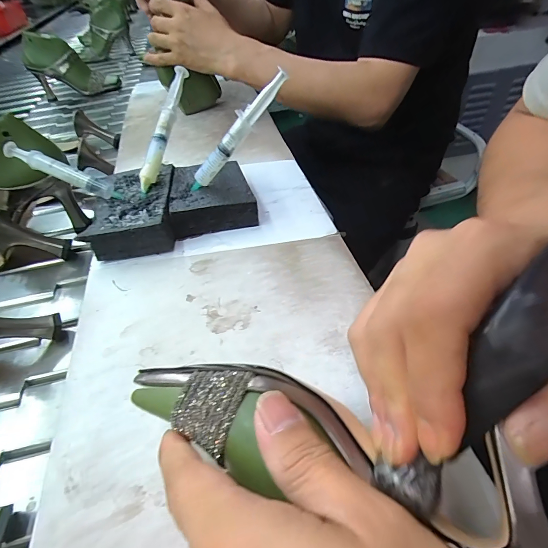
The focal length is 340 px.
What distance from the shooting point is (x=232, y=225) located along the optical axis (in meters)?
0.357

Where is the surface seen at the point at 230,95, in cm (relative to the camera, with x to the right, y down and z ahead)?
(-8.3, -34.3, 65.6)

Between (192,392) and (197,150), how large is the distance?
1.377ft

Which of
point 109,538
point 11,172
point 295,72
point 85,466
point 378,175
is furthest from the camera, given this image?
point 378,175

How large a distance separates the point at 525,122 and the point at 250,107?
0.248 meters

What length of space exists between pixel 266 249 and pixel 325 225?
6.9 centimetres

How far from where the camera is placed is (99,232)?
32.0 cm

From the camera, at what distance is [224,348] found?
0.262 metres

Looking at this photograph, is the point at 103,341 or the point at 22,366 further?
the point at 22,366

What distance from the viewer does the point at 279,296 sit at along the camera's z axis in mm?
291

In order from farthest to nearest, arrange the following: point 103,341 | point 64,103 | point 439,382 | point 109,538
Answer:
point 64,103 > point 103,341 > point 109,538 > point 439,382

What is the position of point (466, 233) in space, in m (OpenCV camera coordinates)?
(0.078, -0.016, 0.138)

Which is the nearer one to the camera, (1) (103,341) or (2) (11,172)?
(1) (103,341)

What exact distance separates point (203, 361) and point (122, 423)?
65 mm

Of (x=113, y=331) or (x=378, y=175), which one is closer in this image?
(x=113, y=331)

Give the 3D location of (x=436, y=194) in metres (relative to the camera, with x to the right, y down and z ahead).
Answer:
(0.404, -0.196, 0.846)

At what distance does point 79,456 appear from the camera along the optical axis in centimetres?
21.3

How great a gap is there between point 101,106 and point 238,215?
29.73 inches

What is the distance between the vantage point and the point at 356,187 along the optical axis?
75.4 cm

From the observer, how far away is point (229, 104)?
0.640 metres

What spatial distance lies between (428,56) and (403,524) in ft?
2.100

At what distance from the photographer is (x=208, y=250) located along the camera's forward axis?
34.1cm

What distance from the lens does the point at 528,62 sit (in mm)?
1220
